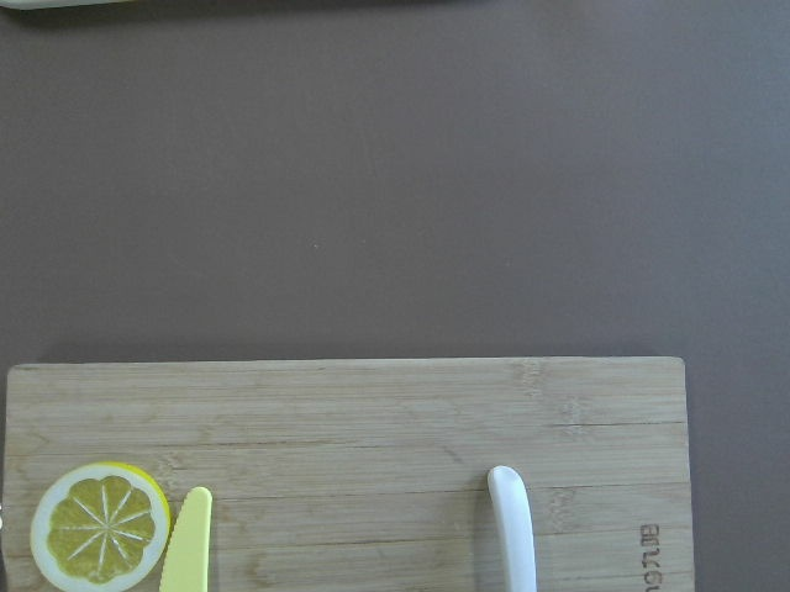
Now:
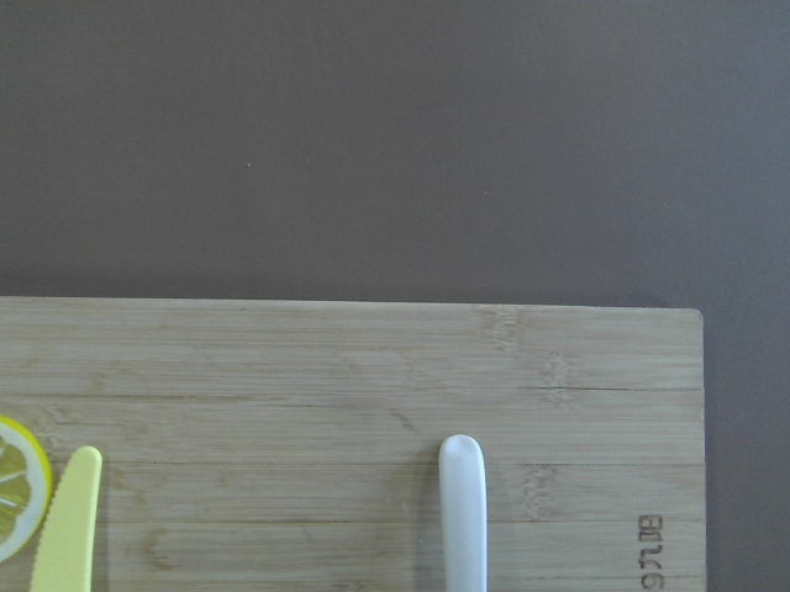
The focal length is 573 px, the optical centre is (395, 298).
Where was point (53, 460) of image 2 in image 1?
[171, 500]
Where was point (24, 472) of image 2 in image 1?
[148, 511]
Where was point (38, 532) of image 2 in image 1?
[162, 560]
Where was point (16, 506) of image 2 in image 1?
[143, 539]
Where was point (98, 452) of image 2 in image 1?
[208, 491]
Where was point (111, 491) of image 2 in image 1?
[220, 523]
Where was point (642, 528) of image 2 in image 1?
[643, 535]
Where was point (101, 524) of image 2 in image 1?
[213, 551]
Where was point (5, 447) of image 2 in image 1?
[131, 490]
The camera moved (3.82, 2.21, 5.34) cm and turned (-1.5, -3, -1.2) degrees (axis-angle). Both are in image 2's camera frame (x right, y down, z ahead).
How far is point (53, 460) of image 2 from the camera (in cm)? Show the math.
In image 1: (171, 500)
Lens distortion: small
With the camera's turn undone = (171, 500) rotated by (1.5, 3, 1.2) degrees = (203, 475)
Parallax in x = 203 - 53 = 150 px
Pixels from centre = 203 - 395 = -192 px
Depth = (focal length * move right - pixels from centre * move ahead) / parallax = (573 * 3.82 - (-192) * 5.34) / 150 = (2188.86 - (-1025.28)) / 150 = 3214.14 / 150 = 21.4 cm
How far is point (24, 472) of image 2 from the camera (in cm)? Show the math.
In image 1: (148, 511)
Lens distortion: small
With the camera's turn undone = (148, 511) rotated by (1.5, 3, 1.2) degrees = (181, 485)
Parallax in x = 181 - 24 = 157 px
Pixels from centre = 181 - 395 = -214 px
Depth = (focal length * move right - pixels from centre * move ahead) / parallax = (573 * 3.82 - (-214) * 5.34) / 157 = (2188.86 - (-1142.76)) / 157 = 3331.62 / 157 = 21.2 cm
